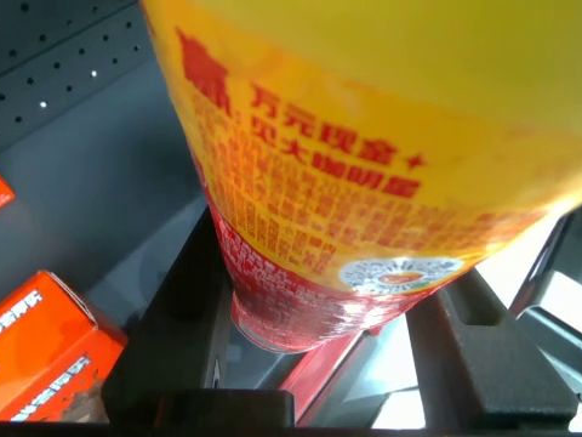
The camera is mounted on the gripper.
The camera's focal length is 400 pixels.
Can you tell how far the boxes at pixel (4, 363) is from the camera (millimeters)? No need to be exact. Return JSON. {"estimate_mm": 146}
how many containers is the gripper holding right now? Just one
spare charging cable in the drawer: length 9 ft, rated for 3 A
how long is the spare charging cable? The spare charging cable is 9 ft long.
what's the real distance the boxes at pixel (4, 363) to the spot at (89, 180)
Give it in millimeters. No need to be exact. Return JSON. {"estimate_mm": 189}
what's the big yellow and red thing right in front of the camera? It's a tapered, cup-like container with Chinese text printed on it.
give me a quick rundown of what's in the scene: A yellow and red container with Chinese printing fills much of the view, between two dark gripper fingers. Behind it is a grey shelf with a perforated panel, and orange packaging with white lettering sits at the lower left. The right side is brighter, with some metallic-looking parts.
